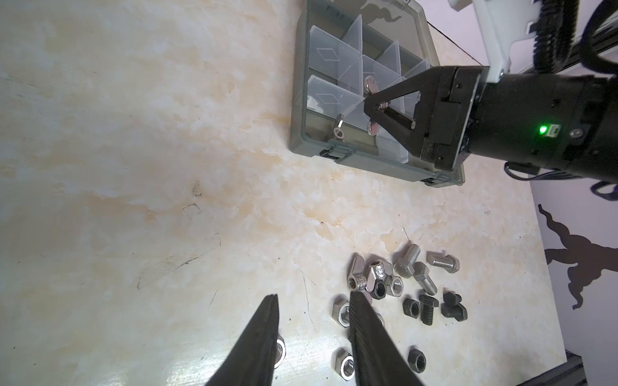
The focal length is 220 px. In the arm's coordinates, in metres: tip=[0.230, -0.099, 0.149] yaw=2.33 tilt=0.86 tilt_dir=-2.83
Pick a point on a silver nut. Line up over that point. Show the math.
Silver nut: at (342, 306)
Where the gripper would land: (246, 277)
Gap right in the picture ≈ 0.108 m
Gap up in the picture ≈ -0.033 m
Picture right, in the arm's axes = (cos(yaw), sin(yaw)) = (cos(2.33), sin(2.33)) = (-0.688, 0.725)
Picture up, in the arm's axes = (-sin(yaw), cos(yaw)) = (-0.725, -0.688)
Move = gap right * picture right + gap up * picture up = 0.108 * (-0.688, 0.725) + (-0.033) * (-0.725, -0.688) = (-0.050, 0.101) m
Goal = tip + move = (0.230, -0.099) + (-0.050, 0.101) = (0.180, 0.002) m
Distance to move = sqrt((-0.050)^2 + 0.101^2) = 0.113 m
Lined up already (within 0.02 m)? 0.113 >= 0.02, so no
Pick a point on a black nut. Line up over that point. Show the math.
Black nut: at (417, 362)
Where the gripper would land: (246, 277)
Gap right in the picture ≈ 0.229 m
Gap up in the picture ≈ -0.109 m
Picture right, in the arm's axes = (cos(yaw), sin(yaw)) = (cos(2.33), sin(2.33)) = (-0.688, 0.725)
Picture up, in the arm's axes = (-sin(yaw), cos(yaw)) = (-0.725, -0.688)
Move = gap right * picture right + gap up * picture up = 0.229 * (-0.688, 0.725) + (-0.109) * (-0.725, -0.688) = (-0.079, 0.241) m
Goal = tip + move = (0.230, -0.099) + (-0.079, 0.241) = (0.151, 0.142) m
Distance to move = sqrt((-0.079)^2 + 0.241^2) = 0.254 m
Lined up already (within 0.02 m)? 0.254 >= 0.02, so no
